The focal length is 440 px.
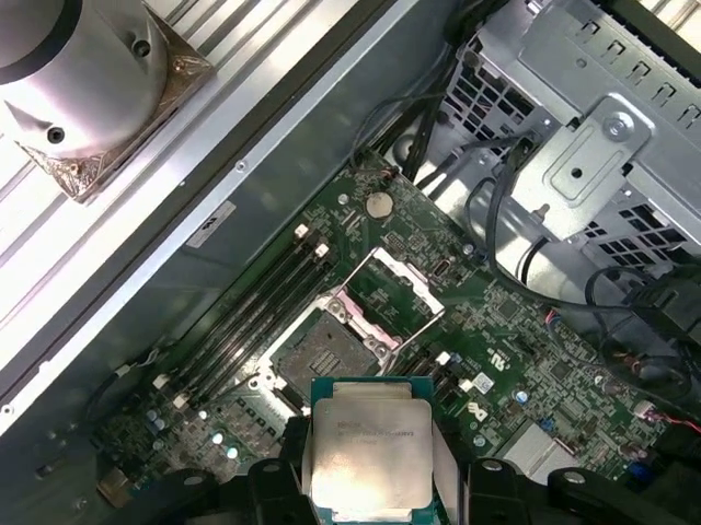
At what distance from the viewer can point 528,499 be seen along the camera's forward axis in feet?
0.345

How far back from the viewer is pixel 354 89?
21.8cm

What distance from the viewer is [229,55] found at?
0.365 metres

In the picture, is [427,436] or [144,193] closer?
[427,436]

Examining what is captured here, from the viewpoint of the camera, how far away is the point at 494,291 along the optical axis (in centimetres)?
32.3

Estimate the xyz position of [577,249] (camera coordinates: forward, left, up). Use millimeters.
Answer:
(338, -180, 14)

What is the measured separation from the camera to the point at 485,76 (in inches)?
10.56

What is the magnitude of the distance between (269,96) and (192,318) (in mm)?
196

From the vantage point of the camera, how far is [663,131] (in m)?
0.247

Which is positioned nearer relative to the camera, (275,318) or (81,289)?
(81,289)

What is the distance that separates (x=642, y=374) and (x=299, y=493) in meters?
0.311

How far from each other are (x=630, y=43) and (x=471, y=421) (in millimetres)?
263

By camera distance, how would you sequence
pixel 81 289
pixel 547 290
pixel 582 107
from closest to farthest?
pixel 81 289 → pixel 582 107 → pixel 547 290

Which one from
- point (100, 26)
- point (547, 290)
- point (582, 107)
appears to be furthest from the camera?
point (547, 290)

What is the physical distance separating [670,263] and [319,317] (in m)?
0.237

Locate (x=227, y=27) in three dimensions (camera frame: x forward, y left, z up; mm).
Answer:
(367, 103, 204)

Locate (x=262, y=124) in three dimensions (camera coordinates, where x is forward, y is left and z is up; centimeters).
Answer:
(18.1, 3.6, 6.0)

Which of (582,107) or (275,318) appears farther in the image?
(275,318)

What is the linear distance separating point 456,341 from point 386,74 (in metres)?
0.190

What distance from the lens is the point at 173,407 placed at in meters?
0.320

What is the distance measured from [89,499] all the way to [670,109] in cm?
41.4

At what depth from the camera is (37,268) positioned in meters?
0.354

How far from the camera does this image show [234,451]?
12.24 inches
